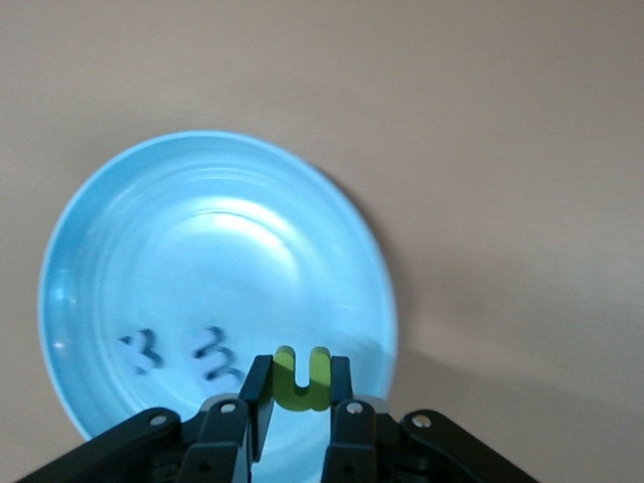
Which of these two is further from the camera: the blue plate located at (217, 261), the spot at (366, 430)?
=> The blue plate located at (217, 261)
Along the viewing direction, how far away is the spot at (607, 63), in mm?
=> 184 millimeters
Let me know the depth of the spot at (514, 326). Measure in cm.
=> 19.7 centimeters
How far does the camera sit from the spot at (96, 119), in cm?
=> 23.8 centimeters
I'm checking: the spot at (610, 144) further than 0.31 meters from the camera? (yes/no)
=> No
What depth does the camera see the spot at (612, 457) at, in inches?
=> 7.5 inches
